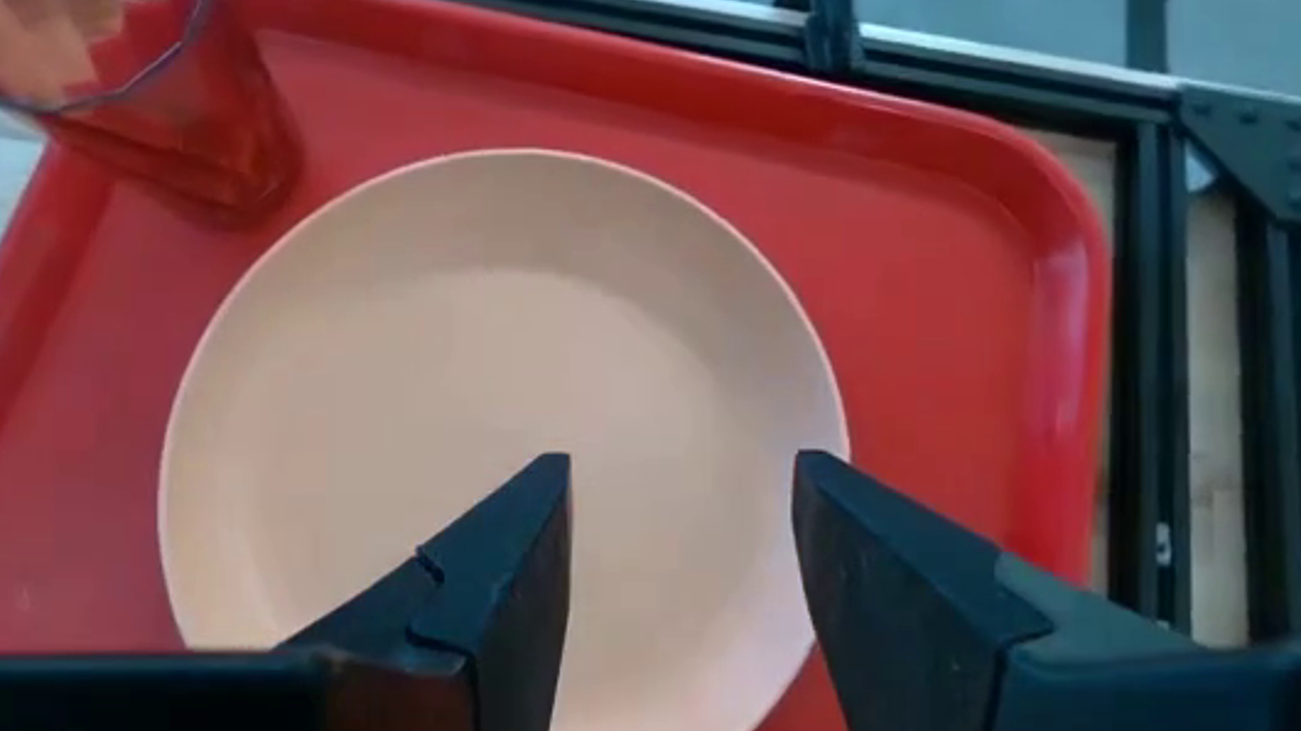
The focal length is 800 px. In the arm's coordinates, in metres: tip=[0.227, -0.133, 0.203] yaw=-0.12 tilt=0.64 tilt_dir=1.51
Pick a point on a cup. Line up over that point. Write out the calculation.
Cup: pixel (109, 40)
Where the gripper would land: (665, 546)
Gap right in the picture: about -0.208 m
Gap up in the picture: about 0.180 m
Picture right, in the arm's axes = (cos(yaw), sin(yaw)) = (cos(-0.12), sin(-0.12)) = (0.993, -0.120)
Picture up, in the arm's axes = (-sin(yaw), cos(yaw)) = (0.120, 0.993)
Move = gap right * picture right + gap up * picture up = -0.208 * (0.993, -0.120) + 0.180 * (0.120, 0.993) = (-0.185, 0.204) m
Target = tip + move = (0.227, -0.133) + (-0.185, 0.204) = (0.042, 0.071) m
Length of the move = sqrt((-0.185)^2 + 0.204^2) = 0.275 m
Lined up before moving (within 0.02 m)? 0.275 >= 0.02, so no
